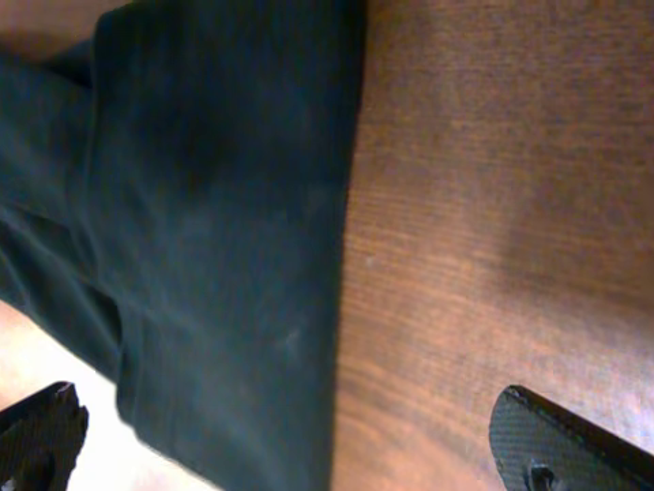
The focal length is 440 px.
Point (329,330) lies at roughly 15.8 cm from the camera.
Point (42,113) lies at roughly 20.9 cm from the camera.
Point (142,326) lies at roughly 19.8 cm from the camera.
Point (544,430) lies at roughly 8.1 cm from the camera.
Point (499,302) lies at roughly 12.5 cm from the camera.
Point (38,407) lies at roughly 7.5 cm from the camera.
